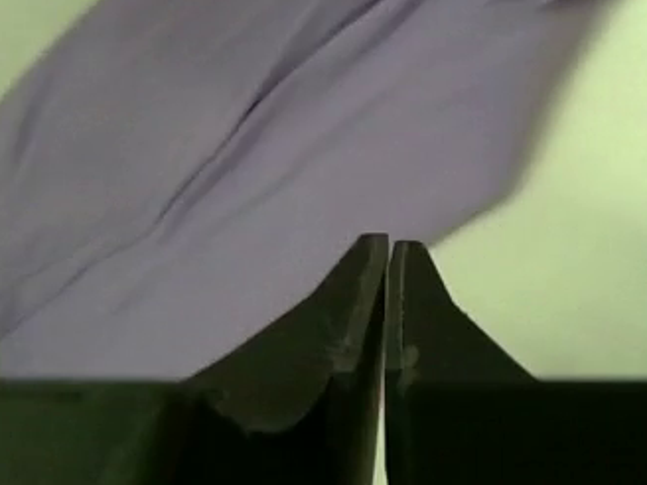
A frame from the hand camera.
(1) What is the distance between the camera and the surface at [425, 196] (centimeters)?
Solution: Somewhere near 33.8 cm.
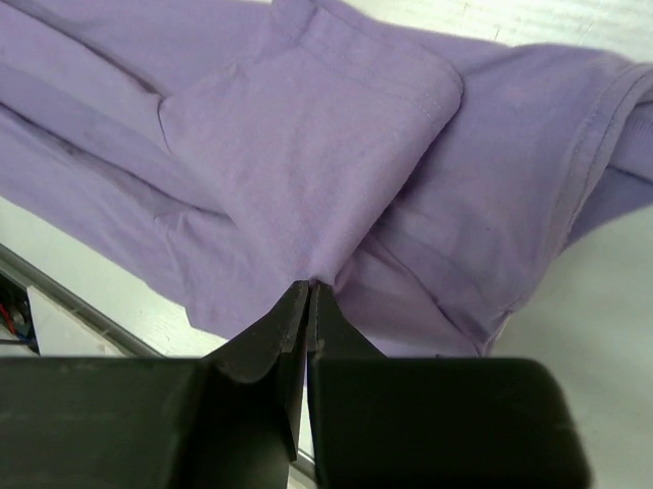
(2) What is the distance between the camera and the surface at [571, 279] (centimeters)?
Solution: Somewhere near 18.3 cm.
